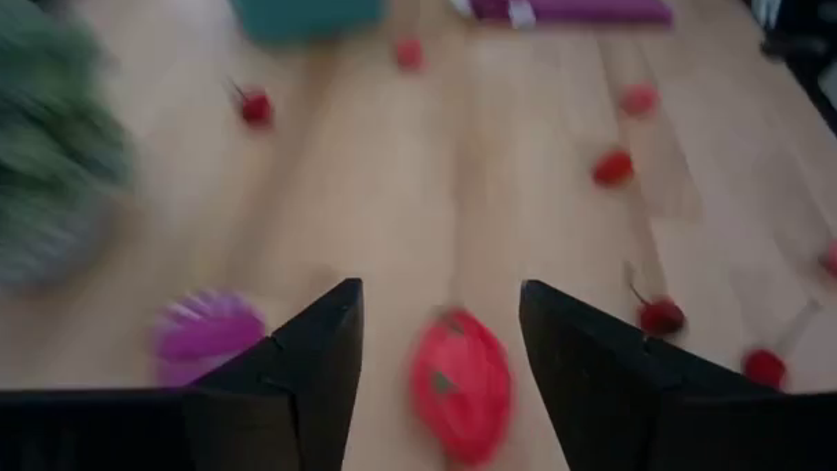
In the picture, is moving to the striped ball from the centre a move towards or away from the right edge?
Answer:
away from
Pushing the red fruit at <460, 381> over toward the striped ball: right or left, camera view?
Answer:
left
